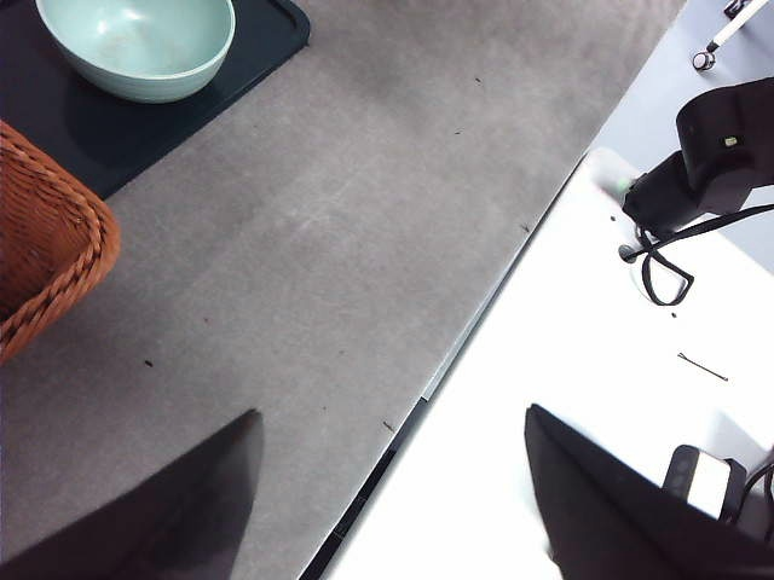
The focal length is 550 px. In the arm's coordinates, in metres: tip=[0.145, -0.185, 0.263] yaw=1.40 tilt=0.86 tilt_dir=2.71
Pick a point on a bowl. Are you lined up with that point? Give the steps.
Bowl: at (149, 51)
Where the gripper would land, going straight down: (284, 513)
Offset right in the image ~ -0.133 m
Offset up in the image ~ 0.321 m
Image right, in the arm's axes = (cos(yaw), sin(yaw)) = (cos(1.40), sin(1.40)) = (0.170, 0.985)
Image up, in the arm's axes = (-sin(yaw), cos(yaw)) = (-0.985, 0.170)
Move = offset right * image right + offset up * image up = -0.133 * (0.170, 0.985) + 0.321 * (-0.985, 0.170) = (-0.339, -0.076) m
Target = tip + move = (0.145, -0.185) + (-0.339, -0.076) = (-0.194, -0.261) m
Length of the move = sqrt((-0.339)**2 + (-0.076)**2) = 0.347 m
Lined up (within 0.02 m)? 0.347 >= 0.02, so no
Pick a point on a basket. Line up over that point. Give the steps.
Basket: at (61, 235)
Where the gripper would land, going straight down: (284, 513)
Offset right in the image ~ -0.142 m
Offset up in the image ~ 0.138 m
Image right, in the arm's axes = (cos(yaw), sin(yaw)) = (cos(1.40), sin(1.40)) = (0.170, 0.985)
Image up, in the arm's axes = (-sin(yaw), cos(yaw)) = (-0.985, 0.170)
Move = offset right * image right + offset up * image up = -0.142 * (0.170, 0.985) + 0.138 * (-0.985, 0.170) = (-0.160, -0.116) m
Target = tip + move = (0.145, -0.185) + (-0.160, -0.116) = (-0.015, -0.301) m
Length of the move = sqrt((-0.160)**2 + (-0.116)**2) = 0.198 m
Lined up to begin with (within 0.02 m)? 0.198 >= 0.02, so no
